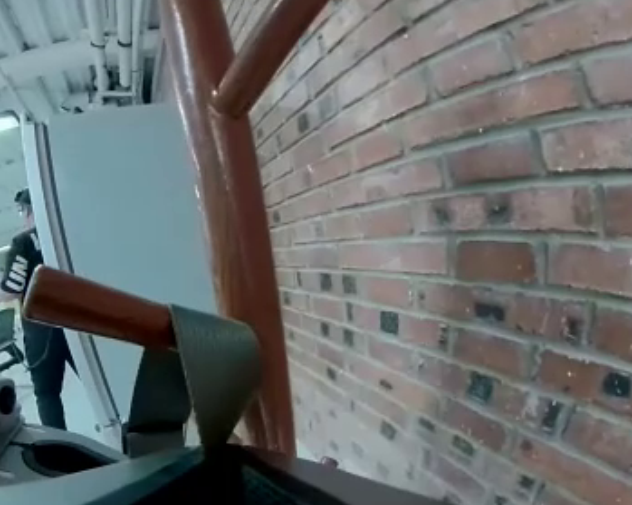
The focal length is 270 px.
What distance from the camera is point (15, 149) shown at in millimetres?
2090

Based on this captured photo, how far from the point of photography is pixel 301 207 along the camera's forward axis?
0.67 meters

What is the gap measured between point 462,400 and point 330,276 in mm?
355

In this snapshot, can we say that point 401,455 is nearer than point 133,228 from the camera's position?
Yes

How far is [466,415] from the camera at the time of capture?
372 millimetres

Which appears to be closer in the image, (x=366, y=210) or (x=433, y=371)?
(x=433, y=371)

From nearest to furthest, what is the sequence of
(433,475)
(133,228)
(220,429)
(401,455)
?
1. (220,429)
2. (433,475)
3. (401,455)
4. (133,228)

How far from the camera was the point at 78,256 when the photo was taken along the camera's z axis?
0.48 meters

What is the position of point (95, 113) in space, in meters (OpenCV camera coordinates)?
(-0.501, -0.384, 0.522)

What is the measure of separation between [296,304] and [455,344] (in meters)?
0.46

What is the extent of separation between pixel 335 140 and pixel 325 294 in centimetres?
32.6

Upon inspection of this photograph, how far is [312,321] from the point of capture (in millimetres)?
705

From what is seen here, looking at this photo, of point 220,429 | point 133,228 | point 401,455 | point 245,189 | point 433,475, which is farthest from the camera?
point 133,228

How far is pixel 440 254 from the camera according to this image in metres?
0.41

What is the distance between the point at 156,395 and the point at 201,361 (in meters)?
0.04

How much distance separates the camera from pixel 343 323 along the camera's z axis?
606 mm

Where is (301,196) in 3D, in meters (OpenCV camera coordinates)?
(-0.031, -0.132, 0.665)

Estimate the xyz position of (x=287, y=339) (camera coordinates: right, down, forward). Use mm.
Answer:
(-84, 272, 839)

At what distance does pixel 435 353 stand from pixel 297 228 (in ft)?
1.39

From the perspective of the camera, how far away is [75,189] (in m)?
0.49

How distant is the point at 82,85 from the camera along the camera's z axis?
1.87 meters

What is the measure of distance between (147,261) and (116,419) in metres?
0.46

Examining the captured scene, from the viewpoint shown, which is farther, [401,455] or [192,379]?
[401,455]
